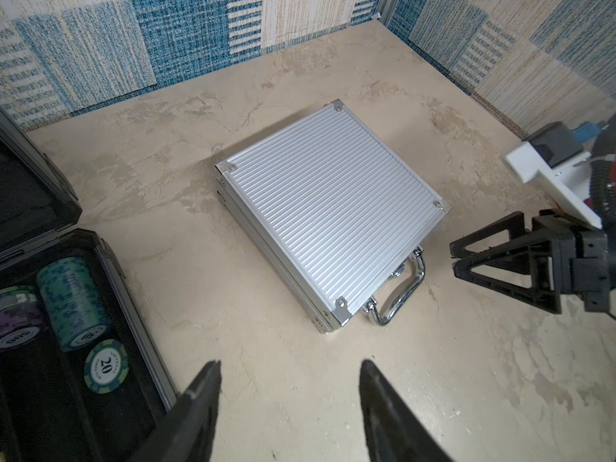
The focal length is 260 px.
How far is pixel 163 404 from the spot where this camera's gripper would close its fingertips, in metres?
0.178

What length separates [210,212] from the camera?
12.53 inches

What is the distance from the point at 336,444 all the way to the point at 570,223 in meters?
0.287

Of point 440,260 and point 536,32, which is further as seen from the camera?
point 536,32

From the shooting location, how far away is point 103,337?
228 mm

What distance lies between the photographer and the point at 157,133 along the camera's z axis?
34.4 cm

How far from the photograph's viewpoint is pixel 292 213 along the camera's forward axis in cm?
27.4

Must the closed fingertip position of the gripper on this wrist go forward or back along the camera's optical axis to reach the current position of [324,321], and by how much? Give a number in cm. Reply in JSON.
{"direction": "forward", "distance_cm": 16.9}

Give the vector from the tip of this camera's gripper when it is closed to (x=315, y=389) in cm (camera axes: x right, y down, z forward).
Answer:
(1.2, 10.3, 17.2)

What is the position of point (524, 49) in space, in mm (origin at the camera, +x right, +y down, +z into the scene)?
(396, -312, 495)

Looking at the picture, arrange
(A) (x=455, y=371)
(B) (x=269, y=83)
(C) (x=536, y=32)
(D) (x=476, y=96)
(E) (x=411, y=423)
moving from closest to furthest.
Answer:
(E) (x=411, y=423) < (A) (x=455, y=371) < (B) (x=269, y=83) < (C) (x=536, y=32) < (D) (x=476, y=96)

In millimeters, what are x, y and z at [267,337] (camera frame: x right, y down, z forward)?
(-44, 107, 277)

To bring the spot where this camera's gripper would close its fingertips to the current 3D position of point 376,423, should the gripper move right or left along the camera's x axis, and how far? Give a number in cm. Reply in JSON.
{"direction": "right", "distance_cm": 2.7}

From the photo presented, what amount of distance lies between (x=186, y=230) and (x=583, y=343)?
0.523 meters

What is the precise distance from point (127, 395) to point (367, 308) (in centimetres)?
24.6

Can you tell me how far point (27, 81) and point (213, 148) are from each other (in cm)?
22.9

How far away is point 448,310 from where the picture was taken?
33.9 cm

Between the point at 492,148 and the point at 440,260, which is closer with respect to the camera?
the point at 440,260

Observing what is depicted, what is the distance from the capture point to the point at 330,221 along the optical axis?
0.923ft

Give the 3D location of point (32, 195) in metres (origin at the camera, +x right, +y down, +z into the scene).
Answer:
(-0.221, -0.026, 0.191)

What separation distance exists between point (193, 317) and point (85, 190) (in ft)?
0.642

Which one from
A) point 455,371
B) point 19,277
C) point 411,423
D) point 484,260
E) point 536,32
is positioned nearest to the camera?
point 411,423

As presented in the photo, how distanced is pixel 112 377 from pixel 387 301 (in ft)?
0.949

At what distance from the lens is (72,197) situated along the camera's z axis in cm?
21.6

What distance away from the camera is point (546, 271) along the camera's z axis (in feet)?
0.796

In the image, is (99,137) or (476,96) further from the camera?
(476,96)

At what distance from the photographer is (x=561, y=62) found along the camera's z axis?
1.546ft
